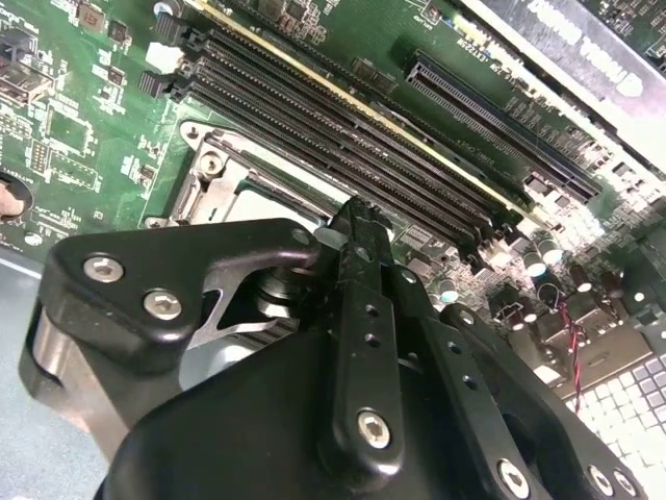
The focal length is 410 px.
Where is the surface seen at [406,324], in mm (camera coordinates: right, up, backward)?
(19, -19, -102)

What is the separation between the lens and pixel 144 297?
6.9 centimetres

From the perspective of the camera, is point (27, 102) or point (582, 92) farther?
point (27, 102)

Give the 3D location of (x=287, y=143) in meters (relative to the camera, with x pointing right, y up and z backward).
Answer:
(-0.017, 0.041, -0.163)

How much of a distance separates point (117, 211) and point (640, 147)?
19.9 centimetres

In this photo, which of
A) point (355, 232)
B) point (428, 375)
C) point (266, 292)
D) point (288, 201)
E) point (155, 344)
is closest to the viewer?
point (155, 344)

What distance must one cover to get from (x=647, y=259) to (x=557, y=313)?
4.6 cm

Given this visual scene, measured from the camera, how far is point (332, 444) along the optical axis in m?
0.060

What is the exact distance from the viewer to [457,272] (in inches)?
7.98

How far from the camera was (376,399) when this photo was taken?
6.8 centimetres

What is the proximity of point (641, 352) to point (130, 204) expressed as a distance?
0.784 ft

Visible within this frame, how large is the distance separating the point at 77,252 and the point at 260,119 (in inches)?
3.97

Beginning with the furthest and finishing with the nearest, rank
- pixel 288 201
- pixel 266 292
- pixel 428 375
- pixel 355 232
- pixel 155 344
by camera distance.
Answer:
pixel 288 201, pixel 355 232, pixel 266 292, pixel 428 375, pixel 155 344

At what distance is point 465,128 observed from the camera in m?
0.157

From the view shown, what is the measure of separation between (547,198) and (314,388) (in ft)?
0.461

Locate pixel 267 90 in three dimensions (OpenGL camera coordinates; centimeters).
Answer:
(-2.3, 5.8, -15.2)

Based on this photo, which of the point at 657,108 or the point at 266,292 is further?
the point at 266,292

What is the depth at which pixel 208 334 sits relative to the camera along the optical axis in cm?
9.3

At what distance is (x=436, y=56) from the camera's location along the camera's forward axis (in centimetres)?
14.1

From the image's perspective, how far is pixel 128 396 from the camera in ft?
0.210

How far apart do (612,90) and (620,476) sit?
7.4 centimetres

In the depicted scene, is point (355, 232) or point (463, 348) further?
point (355, 232)

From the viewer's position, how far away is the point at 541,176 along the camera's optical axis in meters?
0.157
